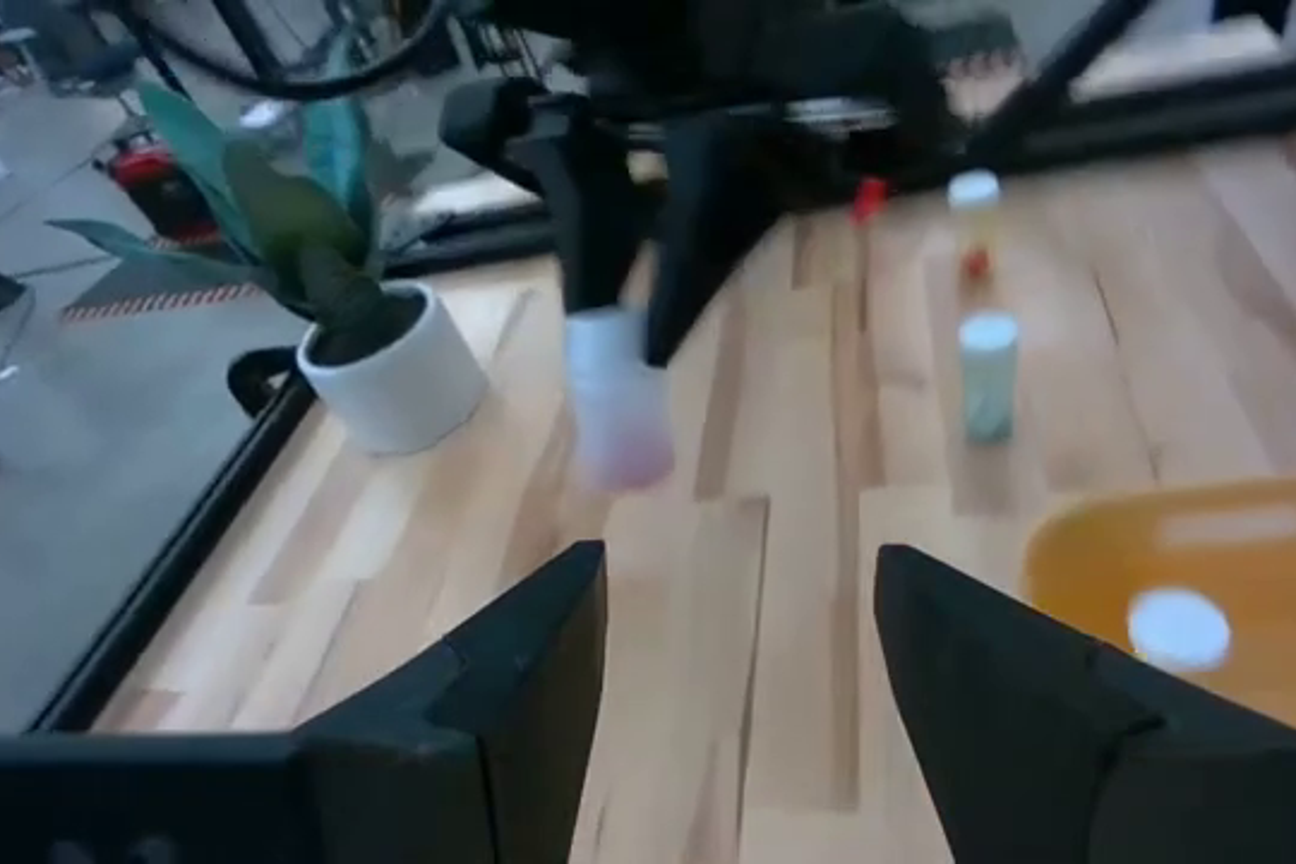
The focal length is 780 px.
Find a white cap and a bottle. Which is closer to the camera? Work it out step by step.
White cap: at (1177, 622), depth ≈ 23.4 cm
Bottle: at (615, 385), depth ≈ 25.9 cm
Comparison: 23.4 < 25.9
Closer: white cap
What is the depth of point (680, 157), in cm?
23.6
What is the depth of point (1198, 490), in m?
0.250
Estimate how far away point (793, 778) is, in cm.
29.5
